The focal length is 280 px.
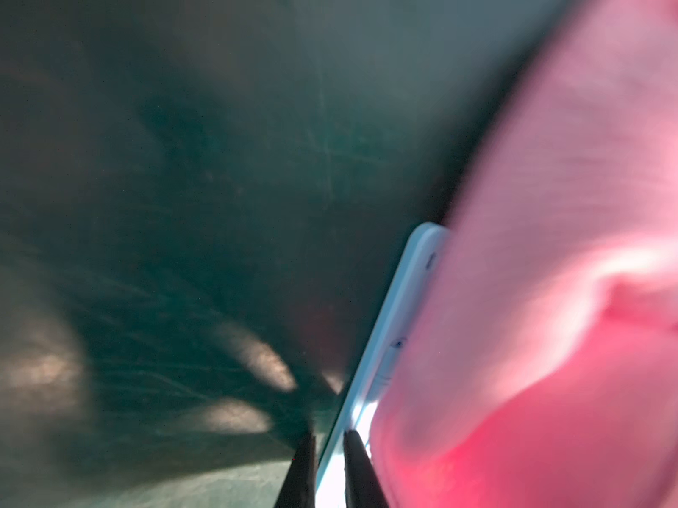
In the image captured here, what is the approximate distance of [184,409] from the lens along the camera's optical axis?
70 millimetres

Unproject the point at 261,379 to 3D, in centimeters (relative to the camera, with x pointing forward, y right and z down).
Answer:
(7.7, -2.1, 3.2)

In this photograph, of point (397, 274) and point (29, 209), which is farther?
point (397, 274)

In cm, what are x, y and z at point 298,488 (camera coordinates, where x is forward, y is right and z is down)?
(6.6, -0.9, 5.2)

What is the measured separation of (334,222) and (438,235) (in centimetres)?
3.2

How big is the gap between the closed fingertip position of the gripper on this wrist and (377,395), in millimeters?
17

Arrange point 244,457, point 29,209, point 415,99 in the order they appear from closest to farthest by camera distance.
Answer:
point 29,209
point 415,99
point 244,457

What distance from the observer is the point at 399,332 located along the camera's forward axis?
0.295 feet

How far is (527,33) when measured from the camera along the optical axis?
0.067 meters

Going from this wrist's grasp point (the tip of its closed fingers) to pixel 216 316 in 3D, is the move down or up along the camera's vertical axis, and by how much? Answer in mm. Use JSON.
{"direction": "up", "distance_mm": 39}

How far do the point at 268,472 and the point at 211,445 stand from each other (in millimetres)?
25

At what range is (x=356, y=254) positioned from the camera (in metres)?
0.075

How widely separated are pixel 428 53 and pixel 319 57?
0.081 feet

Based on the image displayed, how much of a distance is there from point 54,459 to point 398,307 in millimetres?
89

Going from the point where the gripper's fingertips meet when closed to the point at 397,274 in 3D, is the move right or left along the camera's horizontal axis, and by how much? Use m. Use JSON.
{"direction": "right", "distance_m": 0.019}

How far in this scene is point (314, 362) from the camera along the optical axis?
0.083 metres

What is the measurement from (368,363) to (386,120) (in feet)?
0.219

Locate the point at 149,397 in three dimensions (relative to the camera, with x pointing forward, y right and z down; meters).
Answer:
(0.064, -0.044, 0.031)

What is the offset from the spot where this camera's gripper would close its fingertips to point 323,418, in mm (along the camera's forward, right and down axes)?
(0, -3, -1)

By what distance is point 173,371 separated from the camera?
65 millimetres

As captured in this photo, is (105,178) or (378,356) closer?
(105,178)

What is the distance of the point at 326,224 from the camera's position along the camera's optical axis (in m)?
0.068

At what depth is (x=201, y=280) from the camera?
0.059 meters

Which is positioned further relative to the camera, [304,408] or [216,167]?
[304,408]

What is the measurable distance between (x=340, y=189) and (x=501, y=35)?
0.160ft

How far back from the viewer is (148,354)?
6.0 centimetres

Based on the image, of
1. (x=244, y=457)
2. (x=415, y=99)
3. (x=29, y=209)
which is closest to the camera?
(x=29, y=209)
